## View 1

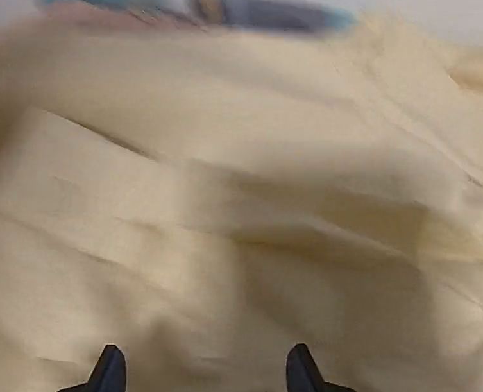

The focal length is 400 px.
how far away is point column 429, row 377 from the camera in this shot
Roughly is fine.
11 cm
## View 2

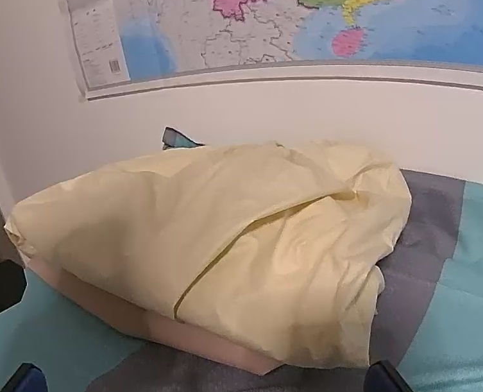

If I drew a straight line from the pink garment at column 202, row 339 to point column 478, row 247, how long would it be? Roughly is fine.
27 cm
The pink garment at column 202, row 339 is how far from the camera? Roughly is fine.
24 cm
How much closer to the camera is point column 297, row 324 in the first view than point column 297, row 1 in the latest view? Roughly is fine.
25 cm
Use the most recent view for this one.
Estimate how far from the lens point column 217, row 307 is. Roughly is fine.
22 cm
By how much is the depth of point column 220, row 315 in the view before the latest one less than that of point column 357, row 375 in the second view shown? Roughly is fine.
9 cm
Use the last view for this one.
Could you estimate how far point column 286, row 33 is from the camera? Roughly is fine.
41 cm
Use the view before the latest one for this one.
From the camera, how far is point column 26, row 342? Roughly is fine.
12 cm
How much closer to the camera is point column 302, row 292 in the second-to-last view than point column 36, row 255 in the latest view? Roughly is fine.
29 cm
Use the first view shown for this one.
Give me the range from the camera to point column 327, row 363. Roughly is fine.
12 cm
